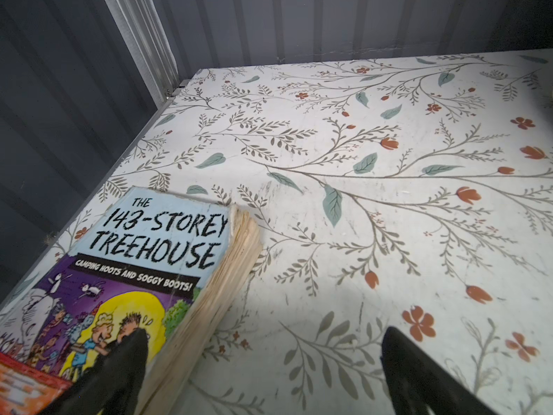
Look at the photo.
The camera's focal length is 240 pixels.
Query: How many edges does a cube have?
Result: A cube has 12 edges.
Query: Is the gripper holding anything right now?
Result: No, nothing is held between the gripper's fingers.
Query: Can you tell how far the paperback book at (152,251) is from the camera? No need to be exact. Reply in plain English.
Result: From the viewpoint of this photo, the paperback book at (152,251) is 6 in away.
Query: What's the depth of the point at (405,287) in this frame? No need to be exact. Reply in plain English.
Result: From the look of it, the point at (405,287) is 6 in from the camera.
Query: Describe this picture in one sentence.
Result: A copy of The 143-Storey Treehouse lies on a white surface decorated with leaves and flowers, with dark ribbed panels behind it and two dark, blurry gripper fingers at the bottom edge.
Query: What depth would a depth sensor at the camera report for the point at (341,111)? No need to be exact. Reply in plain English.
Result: Looking through the camera, the point at (341,111) is about 11 in away.
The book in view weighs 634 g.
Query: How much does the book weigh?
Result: The book weighs 634 g.
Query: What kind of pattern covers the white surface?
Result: Leafy branches with small reddish flowers
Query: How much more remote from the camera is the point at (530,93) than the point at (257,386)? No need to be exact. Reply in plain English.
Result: The depth of the point at (530,93) exceeds that of the point at (257,386) by 5 in.
